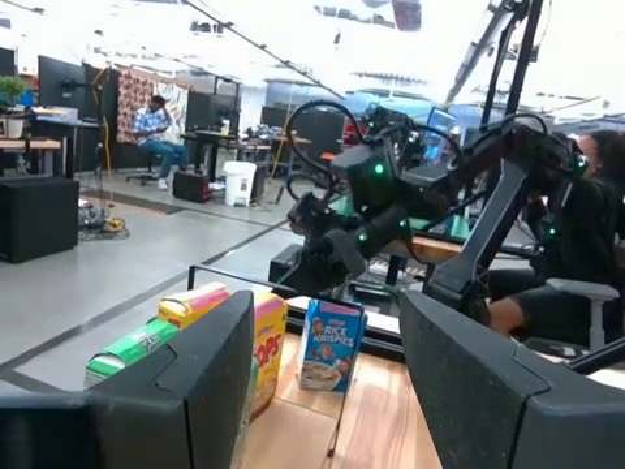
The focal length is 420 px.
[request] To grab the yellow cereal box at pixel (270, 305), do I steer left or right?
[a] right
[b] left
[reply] b
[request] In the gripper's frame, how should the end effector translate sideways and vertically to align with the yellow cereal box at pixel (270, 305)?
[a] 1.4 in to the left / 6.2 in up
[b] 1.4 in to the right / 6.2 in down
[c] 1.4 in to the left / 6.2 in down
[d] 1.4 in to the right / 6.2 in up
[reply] c
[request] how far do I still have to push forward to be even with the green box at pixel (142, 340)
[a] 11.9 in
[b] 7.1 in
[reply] b
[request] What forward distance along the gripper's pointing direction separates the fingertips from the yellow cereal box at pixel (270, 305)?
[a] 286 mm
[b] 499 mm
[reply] a
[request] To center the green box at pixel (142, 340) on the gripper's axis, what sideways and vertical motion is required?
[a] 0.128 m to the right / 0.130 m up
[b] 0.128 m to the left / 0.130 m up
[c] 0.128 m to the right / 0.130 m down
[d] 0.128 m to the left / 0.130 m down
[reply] d
